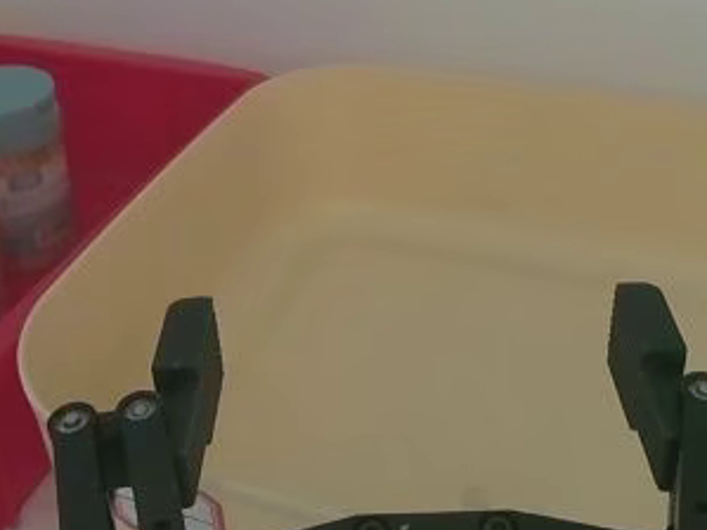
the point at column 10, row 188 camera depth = 0.388 meters
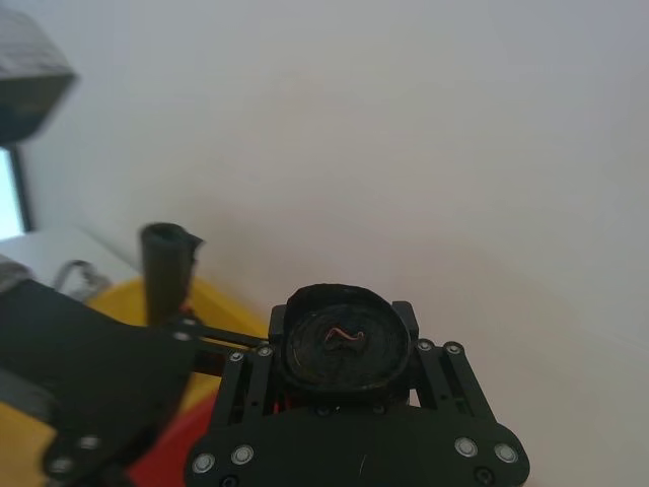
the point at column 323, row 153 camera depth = 0.324 meters
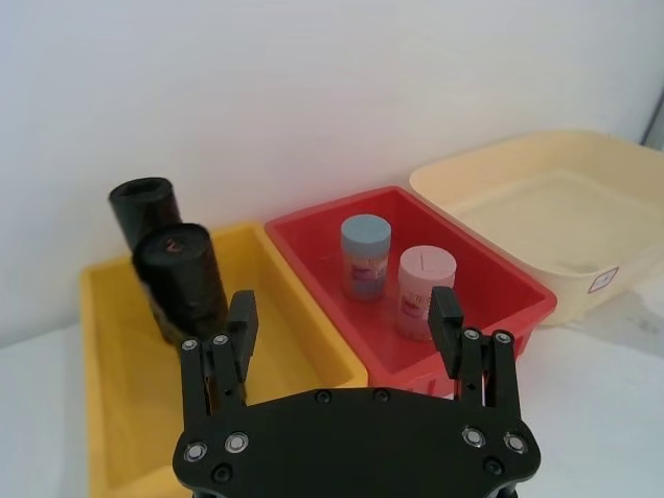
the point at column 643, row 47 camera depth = 0.680 meters
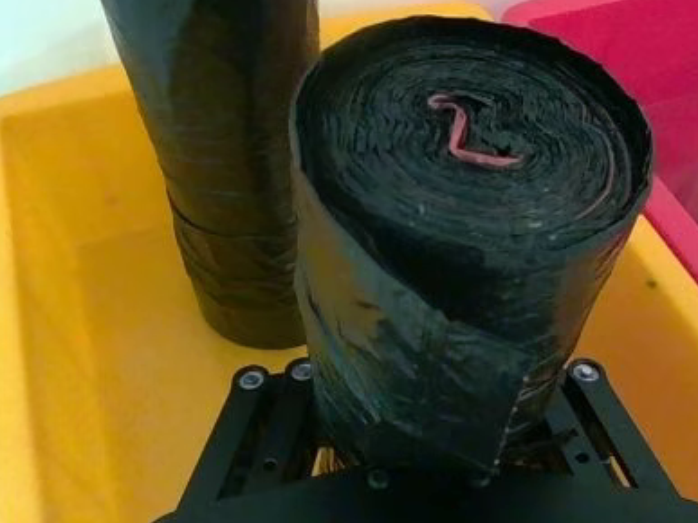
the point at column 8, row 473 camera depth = 0.160 meters
